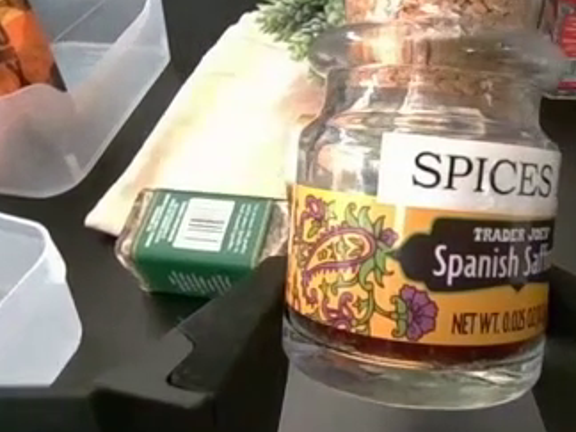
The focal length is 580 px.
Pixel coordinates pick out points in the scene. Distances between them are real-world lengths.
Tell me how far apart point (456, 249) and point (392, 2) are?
0.04m

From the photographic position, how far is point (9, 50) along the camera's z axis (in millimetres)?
350

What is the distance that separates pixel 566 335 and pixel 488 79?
3.8 cm

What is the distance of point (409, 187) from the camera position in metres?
0.07

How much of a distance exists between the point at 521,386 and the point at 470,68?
0.153ft

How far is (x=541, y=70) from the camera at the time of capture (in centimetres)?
8.0

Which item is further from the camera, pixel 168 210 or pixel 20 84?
pixel 20 84

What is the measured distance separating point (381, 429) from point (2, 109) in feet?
0.85

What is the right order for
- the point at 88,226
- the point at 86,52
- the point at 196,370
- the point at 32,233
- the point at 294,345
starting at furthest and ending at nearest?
1. the point at 86,52
2. the point at 88,226
3. the point at 32,233
4. the point at 294,345
5. the point at 196,370

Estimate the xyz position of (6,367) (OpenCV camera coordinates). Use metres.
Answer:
(-0.117, 0.062, 0.253)

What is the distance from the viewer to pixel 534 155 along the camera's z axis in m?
0.08

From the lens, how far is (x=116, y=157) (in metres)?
0.40

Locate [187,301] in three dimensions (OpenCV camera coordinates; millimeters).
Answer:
(-52, 44, 311)

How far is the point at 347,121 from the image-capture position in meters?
0.08

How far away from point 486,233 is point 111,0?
1.546 ft

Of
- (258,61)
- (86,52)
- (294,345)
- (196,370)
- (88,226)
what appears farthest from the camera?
(86,52)

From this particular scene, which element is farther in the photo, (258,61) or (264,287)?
(258,61)

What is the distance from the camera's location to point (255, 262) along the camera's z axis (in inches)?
10.75

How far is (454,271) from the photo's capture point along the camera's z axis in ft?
0.25

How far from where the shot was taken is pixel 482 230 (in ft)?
0.24

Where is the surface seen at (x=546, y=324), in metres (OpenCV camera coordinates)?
(0.039, 0.016, 0.085)

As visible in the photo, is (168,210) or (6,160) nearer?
(168,210)

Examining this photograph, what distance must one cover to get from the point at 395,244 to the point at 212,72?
0.39 metres
